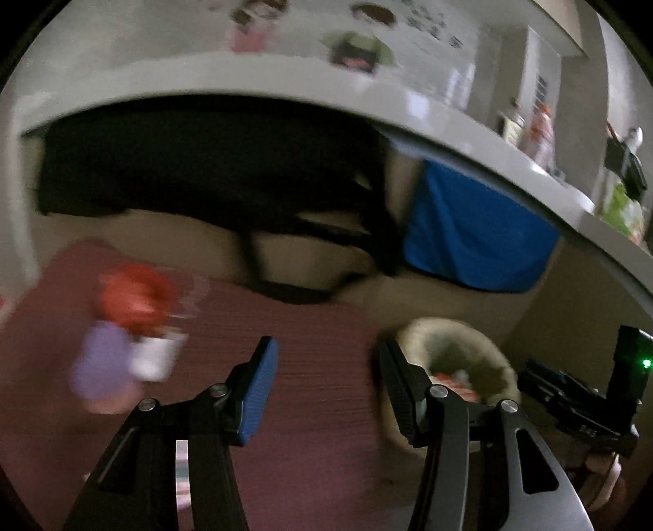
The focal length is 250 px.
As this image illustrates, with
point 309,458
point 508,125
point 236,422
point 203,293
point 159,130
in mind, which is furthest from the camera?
point 508,125

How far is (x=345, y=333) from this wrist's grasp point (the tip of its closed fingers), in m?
0.230

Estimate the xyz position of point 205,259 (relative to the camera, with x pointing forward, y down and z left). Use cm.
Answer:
(36.9, -2.6, 19.4)

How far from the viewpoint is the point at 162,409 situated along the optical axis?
0.062m

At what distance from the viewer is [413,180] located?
0.311m

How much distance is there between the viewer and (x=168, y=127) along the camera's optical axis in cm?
24.5

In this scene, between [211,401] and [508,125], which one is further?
[508,125]

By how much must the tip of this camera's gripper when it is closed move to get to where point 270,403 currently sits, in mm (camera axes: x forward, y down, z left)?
(104, 98, 59)

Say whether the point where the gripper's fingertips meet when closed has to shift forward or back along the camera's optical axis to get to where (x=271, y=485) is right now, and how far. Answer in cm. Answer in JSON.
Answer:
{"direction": "forward", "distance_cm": 2.9}

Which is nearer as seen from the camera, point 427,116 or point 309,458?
point 309,458

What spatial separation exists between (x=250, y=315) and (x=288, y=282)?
8.5 centimetres

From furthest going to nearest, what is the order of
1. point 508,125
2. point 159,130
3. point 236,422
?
point 508,125, point 159,130, point 236,422

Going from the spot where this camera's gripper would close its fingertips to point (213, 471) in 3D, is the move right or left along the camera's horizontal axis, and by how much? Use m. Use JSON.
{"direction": "left", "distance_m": 0.027}

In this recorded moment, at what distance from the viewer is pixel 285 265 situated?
0.378 meters

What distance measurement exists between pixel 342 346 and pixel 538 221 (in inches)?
16.20

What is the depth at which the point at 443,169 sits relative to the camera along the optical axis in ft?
0.972

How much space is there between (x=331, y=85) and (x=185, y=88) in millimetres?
185

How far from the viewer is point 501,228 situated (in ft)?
1.105

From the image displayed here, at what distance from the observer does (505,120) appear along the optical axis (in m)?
0.485

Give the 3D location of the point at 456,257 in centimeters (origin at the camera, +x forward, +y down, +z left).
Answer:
(36.1, -2.9, -20.6)

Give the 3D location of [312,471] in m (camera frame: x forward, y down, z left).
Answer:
(0.180, 0.180, 0.014)

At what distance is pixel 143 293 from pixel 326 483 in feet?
0.924

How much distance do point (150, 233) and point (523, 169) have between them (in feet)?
1.988

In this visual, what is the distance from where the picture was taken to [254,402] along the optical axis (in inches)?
3.02

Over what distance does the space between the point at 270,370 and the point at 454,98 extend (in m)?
1.025

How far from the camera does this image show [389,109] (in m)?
0.243
